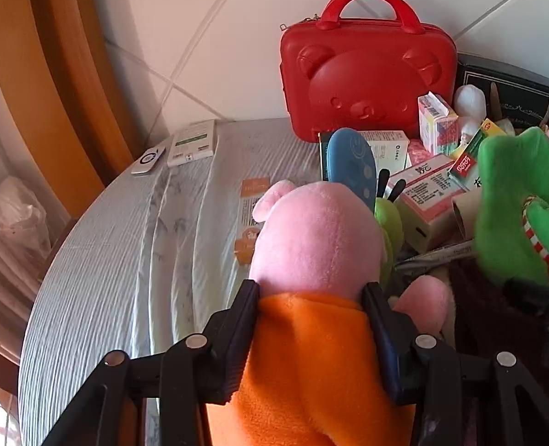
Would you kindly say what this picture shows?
A gripper with two black fingers is around a pink and orange plush toy, above a cluttered surface with small boxes and other items.

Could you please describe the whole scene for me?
A pink and orange plush toy is between two black gripper fingers in front of a surface with a pale, striped covering. Behind it are a red case with a handle, several small boxes and a fuzzy green item on the right. A tiled wall is at the back, with curved orange-brown trim on the left.

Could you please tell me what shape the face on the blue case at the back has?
The case is red, with a bear-like face.

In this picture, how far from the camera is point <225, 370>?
7.2 cm

